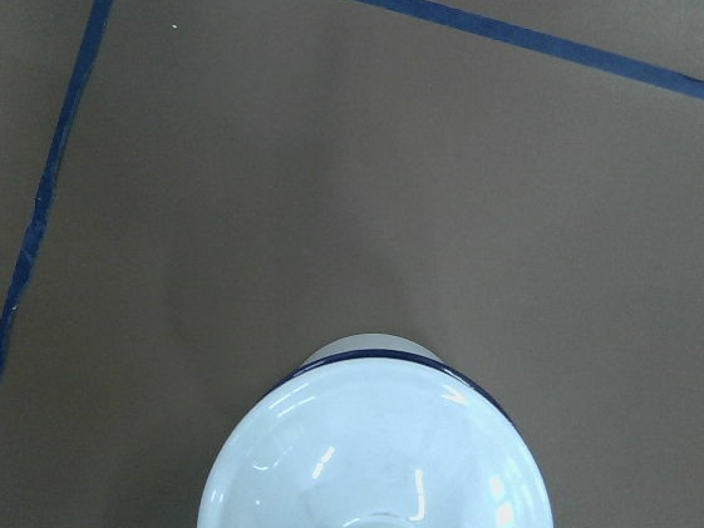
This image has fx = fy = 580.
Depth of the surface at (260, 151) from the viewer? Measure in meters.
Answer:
0.297 m
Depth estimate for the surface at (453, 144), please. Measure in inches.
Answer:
11.6 in
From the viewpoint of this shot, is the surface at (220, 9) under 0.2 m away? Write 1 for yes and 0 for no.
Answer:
0
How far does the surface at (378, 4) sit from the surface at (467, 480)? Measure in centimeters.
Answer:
23.2 cm
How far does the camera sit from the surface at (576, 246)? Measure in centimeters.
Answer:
29.4 cm
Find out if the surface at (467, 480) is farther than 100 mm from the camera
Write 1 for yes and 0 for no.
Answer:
1
